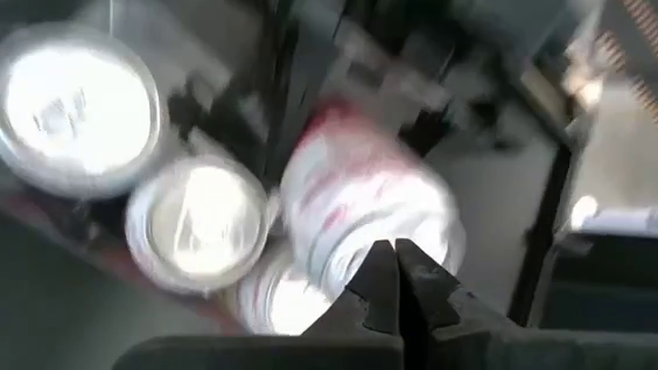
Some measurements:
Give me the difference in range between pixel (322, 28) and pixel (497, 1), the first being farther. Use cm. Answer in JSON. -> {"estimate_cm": 2.5}
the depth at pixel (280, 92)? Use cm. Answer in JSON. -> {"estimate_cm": 17.4}
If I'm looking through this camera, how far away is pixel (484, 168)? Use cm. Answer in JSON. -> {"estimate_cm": 45.3}
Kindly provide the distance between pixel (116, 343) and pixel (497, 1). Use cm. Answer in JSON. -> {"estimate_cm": 29.3}
